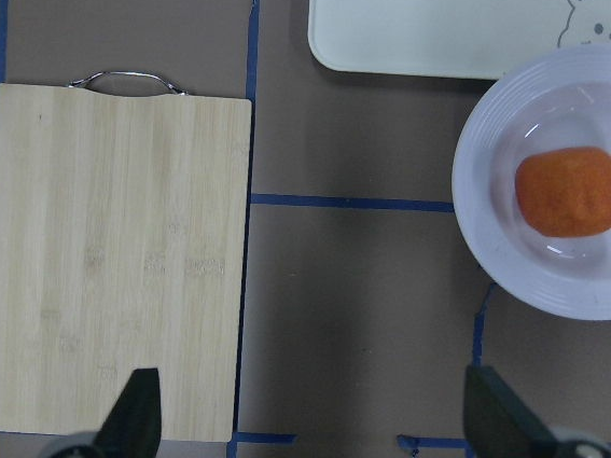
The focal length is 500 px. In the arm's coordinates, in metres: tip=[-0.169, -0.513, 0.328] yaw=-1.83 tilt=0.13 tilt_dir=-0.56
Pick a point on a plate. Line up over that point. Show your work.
Plate: at (550, 105)
Where the gripper would land: (272, 263)
Offset right in the picture ≈ 0.239 m
Offset up in the picture ≈ 0.139 m
Picture right, in the arm's axes = (cos(yaw), sin(yaw)) = (cos(-1.83), sin(-1.83)) = (-0.256, -0.967)
Picture up, in the arm's axes = (-sin(yaw), cos(yaw)) = (0.967, -0.256)
Move = offset right * picture right + offset up * picture up = 0.239 * (-0.256, -0.967) + 0.139 * (0.967, -0.256) = (0.073, -0.267) m
Goal = tip + move = (-0.169, -0.513) + (0.073, -0.267) = (-0.096, -0.780) m
Distance to move = sqrt(0.073^2 + (-0.267)^2) = 0.277 m
Lined up before the move (within 0.02 m)? 0.277 >= 0.02, so no
